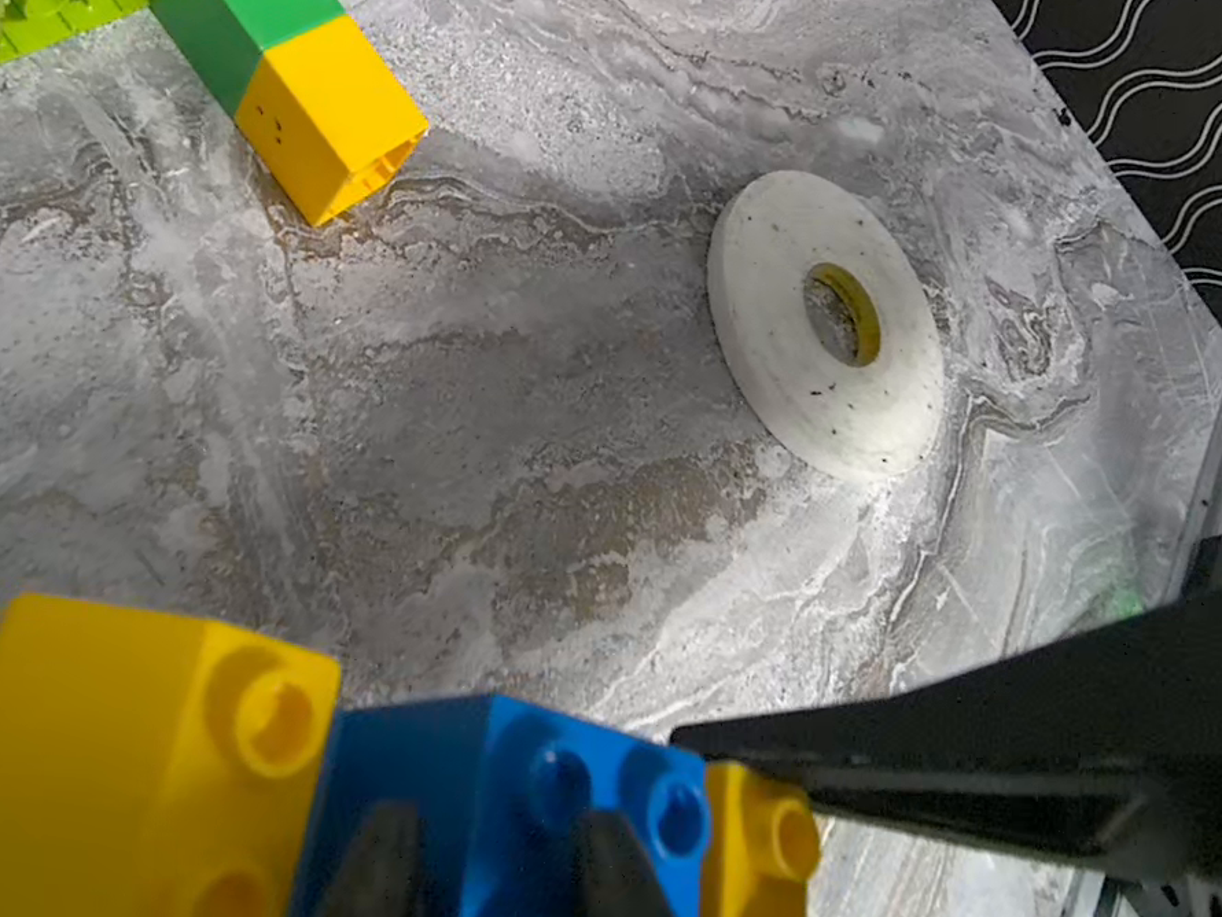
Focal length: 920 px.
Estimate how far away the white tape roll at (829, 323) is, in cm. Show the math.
Real size: about 11.8 cm
Opposite edges: (748, 187), (904, 471)
Size in the image = sqrt((904 - 748)^2 + (471 - 187)^2) = 324 px
Depth = focal length * real size / size in the image = 920 * 11.8 / 324 = 33.5 cm
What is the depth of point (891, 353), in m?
0.371
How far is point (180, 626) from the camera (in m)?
0.095
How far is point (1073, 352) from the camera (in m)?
0.464
